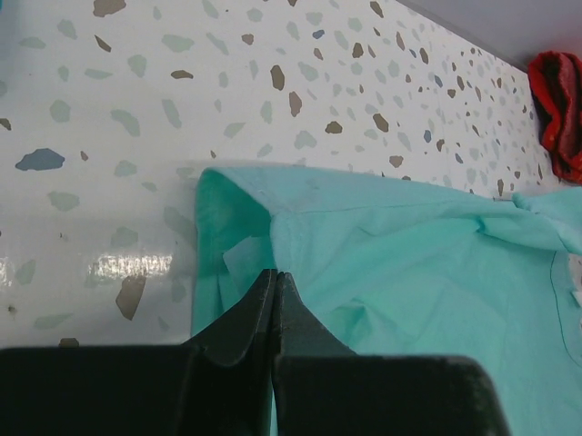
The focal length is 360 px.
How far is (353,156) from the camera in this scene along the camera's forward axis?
300 mm

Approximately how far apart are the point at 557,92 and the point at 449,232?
0.39 m

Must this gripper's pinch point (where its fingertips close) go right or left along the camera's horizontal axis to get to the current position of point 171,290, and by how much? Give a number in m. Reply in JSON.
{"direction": "left", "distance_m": 0.062}

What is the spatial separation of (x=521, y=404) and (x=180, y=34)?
47.7 cm

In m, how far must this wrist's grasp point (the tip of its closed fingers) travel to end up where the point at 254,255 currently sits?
0.05

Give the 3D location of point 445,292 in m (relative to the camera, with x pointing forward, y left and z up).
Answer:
(0.336, -0.141, -0.069)

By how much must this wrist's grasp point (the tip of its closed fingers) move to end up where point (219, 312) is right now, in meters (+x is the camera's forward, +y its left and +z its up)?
(0.057, 0.037, -0.028)

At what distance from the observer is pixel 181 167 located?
21.3 centimetres

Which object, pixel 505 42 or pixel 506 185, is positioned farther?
pixel 505 42

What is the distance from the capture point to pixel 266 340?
0.266 feet

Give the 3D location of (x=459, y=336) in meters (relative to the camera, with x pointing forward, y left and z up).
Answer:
(0.338, -0.156, -0.111)

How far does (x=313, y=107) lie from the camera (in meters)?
0.28

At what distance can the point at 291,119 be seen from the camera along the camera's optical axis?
0.27m

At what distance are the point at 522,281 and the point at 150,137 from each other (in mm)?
443

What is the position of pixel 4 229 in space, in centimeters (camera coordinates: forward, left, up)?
(16.1, 13.4, -0.4)

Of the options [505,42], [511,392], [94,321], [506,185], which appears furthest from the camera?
[505,42]

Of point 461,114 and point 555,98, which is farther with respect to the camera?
point 555,98

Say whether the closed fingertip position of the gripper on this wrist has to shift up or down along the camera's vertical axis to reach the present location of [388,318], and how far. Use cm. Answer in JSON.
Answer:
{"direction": "down", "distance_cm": 5.5}

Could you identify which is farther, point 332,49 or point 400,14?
point 400,14

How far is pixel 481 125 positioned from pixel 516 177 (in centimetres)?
9.4

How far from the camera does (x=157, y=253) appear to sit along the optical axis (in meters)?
0.20

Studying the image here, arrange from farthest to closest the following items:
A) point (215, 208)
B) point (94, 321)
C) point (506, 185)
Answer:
point (506, 185), point (215, 208), point (94, 321)

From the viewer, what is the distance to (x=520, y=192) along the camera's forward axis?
18.68 inches

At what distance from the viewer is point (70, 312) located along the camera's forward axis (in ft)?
0.56

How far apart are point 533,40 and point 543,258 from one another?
32.5 cm

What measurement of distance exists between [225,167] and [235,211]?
2.8cm

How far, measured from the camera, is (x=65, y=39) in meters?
0.19
